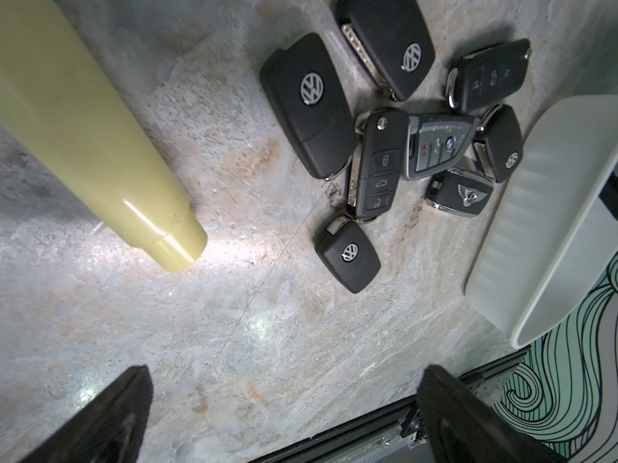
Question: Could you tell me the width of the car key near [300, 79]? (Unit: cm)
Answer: I'd estimate 3.4 cm.

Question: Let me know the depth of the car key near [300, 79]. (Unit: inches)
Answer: Looks like 4.8 in.

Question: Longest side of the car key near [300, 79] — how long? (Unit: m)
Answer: About 0.063 m, I think.

